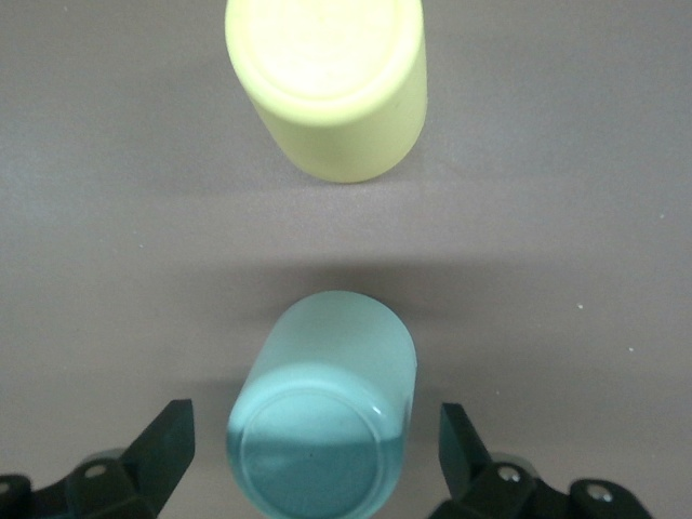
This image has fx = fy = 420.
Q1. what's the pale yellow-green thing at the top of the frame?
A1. an upside-down cup

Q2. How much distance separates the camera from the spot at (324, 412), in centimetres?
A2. 12

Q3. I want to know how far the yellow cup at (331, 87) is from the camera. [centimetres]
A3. 12

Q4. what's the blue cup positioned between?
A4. It's between the two black gripper fingers.

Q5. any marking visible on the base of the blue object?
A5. Yes, there's a circular ring on its base.

